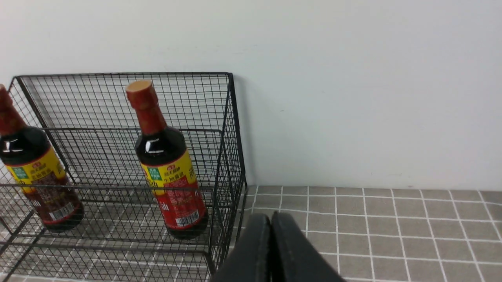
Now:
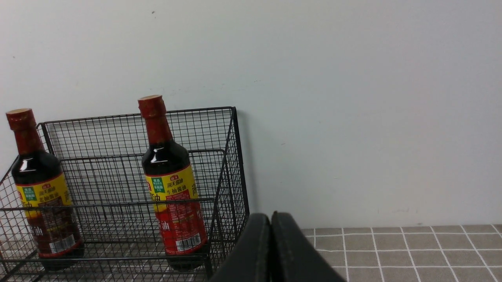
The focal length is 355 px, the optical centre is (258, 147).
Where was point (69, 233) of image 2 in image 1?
[67, 201]
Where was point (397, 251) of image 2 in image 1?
[385, 218]
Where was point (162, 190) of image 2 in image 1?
[159, 178]
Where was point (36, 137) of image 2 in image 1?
[15, 116]
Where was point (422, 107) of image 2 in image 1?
[436, 84]
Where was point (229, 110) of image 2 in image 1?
[225, 76]
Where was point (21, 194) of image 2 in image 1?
[12, 173]
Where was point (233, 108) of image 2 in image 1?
[230, 74]
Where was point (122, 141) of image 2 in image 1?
[109, 101]
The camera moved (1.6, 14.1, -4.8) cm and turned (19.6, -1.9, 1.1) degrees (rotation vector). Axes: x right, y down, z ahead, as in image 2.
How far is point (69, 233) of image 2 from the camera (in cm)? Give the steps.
Same point in image 1: (67, 201)
Lens distortion: small
With the camera's turn undone = (67, 201) rotated by (-19.6, 1.9, -1.1) degrees = (62, 340)
Shift in y = 340 - 233 = 107 px
Pixels from centre = 340 - 147 = 193 px
Depth = (focal length × move down - pixels from centre × move ahead) / shift = (355 × 14.1 - 193 × (-4.8)) / 107 = (5005.5 - (-926.4)) / 107 = 5931.9 / 107 = 55.4 cm
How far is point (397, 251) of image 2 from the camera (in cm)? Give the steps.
Same point in image 1: (385, 218)
Lens distortion: small
With the camera's turn undone = (385, 218) rotated by (-19.6, 1.9, -1.1) degrees = (421, 358)
Shift in y = 358 - 251 = 107 px
Pixels from centre = 358 - 147 = 211 px
Depth = (focal length × move down - pixels from centre × move ahead) / shift = (355 × 14.1 - 211 × (-4.8)) / 107 = (5005.5 - (-1012.8)) / 107 = 6018.3 / 107 = 56.2 cm
